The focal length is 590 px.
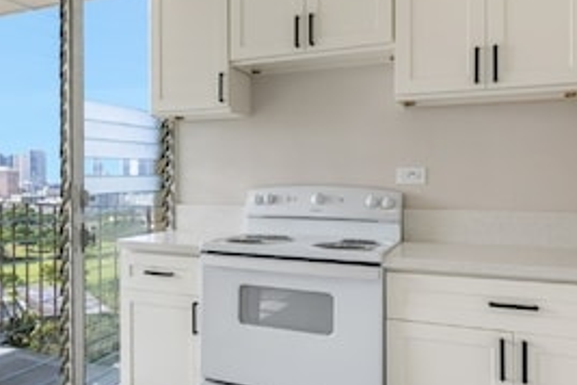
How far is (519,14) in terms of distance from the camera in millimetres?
2658

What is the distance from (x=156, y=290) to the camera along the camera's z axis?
283 cm

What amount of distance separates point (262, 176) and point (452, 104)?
0.97 m

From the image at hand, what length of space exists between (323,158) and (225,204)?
590 mm

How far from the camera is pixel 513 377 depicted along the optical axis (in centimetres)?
240

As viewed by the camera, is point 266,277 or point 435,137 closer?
point 266,277

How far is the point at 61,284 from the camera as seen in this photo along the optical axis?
8.60 feet

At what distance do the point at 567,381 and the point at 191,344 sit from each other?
4.71 ft

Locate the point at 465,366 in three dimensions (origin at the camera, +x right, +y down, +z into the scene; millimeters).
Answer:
(614, 646, 2455)

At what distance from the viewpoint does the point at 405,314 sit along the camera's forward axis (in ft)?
8.24

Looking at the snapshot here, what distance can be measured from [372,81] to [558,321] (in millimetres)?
1351

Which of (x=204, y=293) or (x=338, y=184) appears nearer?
(x=204, y=293)

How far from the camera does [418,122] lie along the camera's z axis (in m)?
3.08

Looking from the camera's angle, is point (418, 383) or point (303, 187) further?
point (303, 187)

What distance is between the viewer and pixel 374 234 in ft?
10.0

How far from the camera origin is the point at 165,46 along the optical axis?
3.09 m

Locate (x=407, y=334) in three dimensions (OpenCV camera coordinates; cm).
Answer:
(42, 55, 251)

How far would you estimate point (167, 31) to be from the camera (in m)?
3.08

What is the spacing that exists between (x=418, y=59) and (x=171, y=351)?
5.62 ft

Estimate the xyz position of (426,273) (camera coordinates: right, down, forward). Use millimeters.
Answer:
(488, 309, 2487)

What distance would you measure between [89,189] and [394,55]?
1.52 metres
